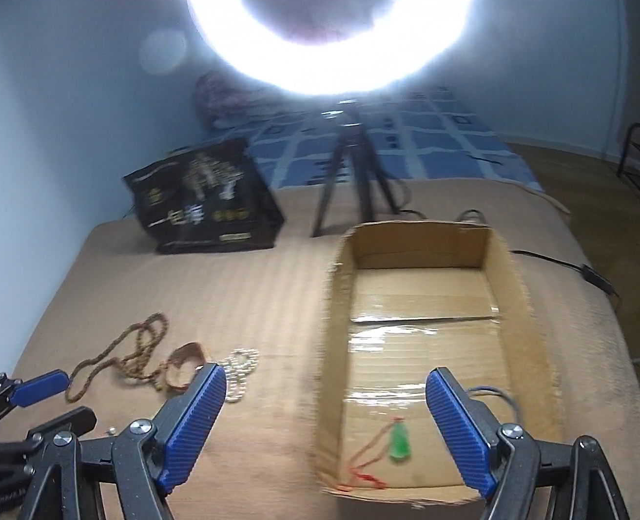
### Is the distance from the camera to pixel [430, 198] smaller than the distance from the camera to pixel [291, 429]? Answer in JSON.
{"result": false}

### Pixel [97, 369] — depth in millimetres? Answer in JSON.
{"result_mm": 308}

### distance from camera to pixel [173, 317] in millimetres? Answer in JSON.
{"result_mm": 361}

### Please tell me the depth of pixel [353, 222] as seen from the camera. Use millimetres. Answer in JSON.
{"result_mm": 440}

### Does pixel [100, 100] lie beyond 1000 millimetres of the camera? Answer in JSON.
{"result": false}

